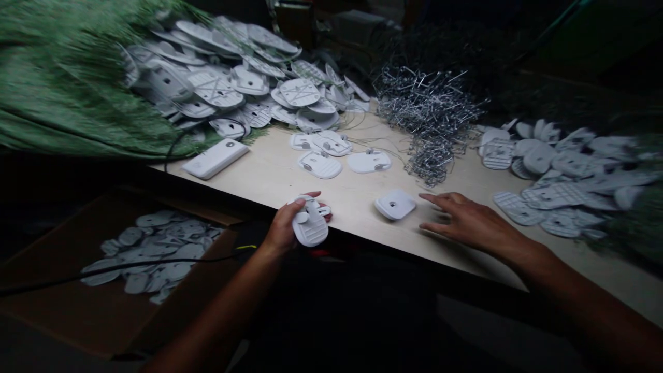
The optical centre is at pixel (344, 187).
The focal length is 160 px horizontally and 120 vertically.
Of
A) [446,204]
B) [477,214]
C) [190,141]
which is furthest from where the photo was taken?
[190,141]

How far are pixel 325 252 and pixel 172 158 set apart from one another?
812 mm

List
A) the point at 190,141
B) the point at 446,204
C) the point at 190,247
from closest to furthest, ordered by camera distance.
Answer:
the point at 446,204, the point at 190,141, the point at 190,247

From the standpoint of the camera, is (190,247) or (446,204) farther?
(190,247)

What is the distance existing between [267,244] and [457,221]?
315mm

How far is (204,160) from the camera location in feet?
1.297

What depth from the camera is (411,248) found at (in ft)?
1.195

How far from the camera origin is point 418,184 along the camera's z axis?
444 mm

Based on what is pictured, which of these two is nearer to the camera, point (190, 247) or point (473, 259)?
point (473, 259)

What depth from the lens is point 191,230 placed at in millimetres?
878

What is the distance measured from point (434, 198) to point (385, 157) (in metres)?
0.221

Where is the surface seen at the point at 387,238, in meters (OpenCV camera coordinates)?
(0.096, 0.154, 0.370)

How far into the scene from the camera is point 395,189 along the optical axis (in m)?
0.426

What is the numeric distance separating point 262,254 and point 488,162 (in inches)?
25.68

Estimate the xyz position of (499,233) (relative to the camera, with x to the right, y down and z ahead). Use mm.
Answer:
(220, 88, 234)

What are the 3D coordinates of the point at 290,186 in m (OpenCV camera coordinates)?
(-0.136, -0.002, 0.415)

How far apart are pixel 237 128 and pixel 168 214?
2.991ft

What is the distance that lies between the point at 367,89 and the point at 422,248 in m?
0.722

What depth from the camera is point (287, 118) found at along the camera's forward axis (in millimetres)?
467

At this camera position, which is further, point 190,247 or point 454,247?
point 190,247

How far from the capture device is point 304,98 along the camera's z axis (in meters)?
0.426

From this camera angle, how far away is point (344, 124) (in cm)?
52.7

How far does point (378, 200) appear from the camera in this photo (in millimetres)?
361
